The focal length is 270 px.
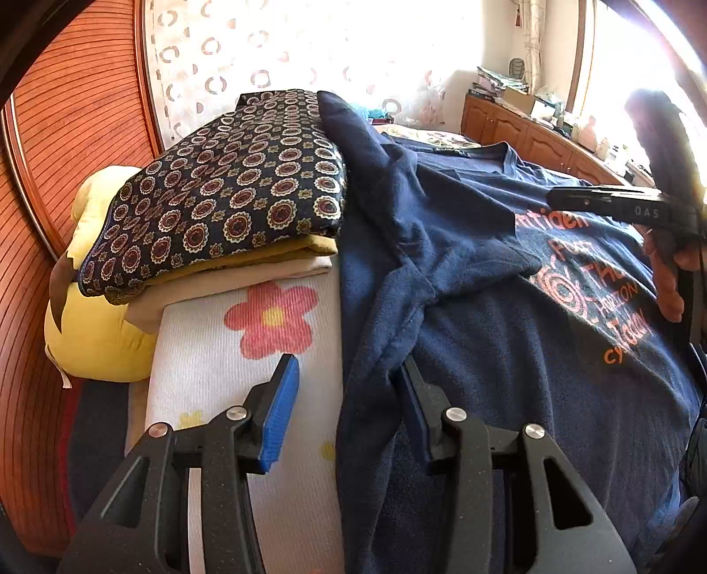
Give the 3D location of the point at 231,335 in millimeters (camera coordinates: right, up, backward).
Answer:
(-61, -21, -135)

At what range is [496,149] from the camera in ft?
1.04

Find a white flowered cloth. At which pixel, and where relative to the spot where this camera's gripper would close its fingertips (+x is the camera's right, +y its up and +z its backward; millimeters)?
[248,353], offset (-49, 6, 2)

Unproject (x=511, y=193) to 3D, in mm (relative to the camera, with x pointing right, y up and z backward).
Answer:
(176, 111, -240)

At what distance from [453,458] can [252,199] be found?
0.14 m

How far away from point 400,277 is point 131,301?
183mm

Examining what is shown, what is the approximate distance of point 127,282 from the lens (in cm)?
11.8

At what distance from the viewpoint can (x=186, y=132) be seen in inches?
55.65

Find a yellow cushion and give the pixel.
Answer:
(93, 327)

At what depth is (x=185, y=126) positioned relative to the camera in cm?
138.0

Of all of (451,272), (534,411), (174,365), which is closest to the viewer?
(534,411)

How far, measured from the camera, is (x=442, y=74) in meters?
1.40

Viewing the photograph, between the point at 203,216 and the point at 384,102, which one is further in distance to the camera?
the point at 384,102

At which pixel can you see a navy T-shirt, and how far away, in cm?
(508, 336), 12.8 cm

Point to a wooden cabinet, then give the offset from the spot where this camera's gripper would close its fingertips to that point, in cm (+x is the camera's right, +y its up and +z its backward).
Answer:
[530,137], offset (111.6, 100.1, -103.0)

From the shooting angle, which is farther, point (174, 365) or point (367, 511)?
point (174, 365)

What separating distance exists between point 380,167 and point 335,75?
6.028ft

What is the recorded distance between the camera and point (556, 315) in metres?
0.13

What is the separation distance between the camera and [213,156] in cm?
16.3

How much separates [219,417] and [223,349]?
0.06 m

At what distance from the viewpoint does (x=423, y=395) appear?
0.09 metres
